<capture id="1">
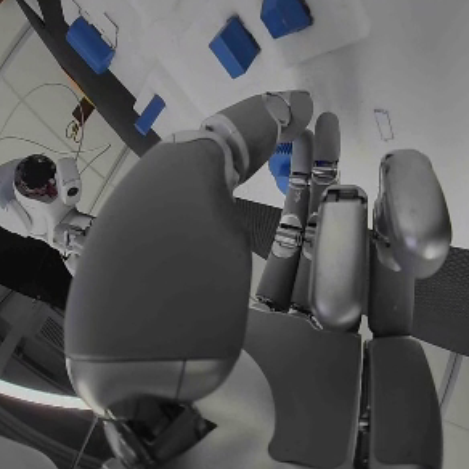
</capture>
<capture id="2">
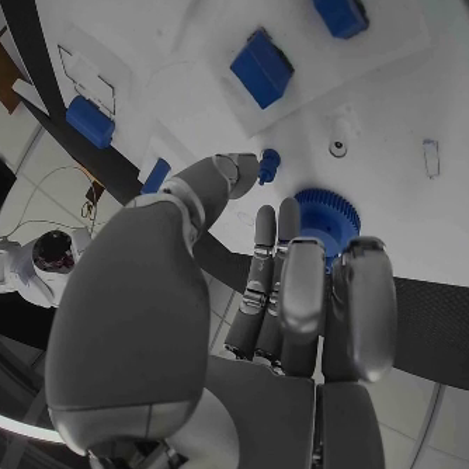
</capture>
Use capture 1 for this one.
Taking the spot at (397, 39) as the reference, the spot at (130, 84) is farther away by 20.3 cm.
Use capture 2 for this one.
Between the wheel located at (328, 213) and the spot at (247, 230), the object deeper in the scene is the spot at (247, 230).
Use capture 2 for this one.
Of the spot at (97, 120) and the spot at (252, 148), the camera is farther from the spot at (97, 120).
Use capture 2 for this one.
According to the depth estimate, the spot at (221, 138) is 13.9 cm from the camera.
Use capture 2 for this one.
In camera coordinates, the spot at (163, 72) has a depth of 10.9 cm.
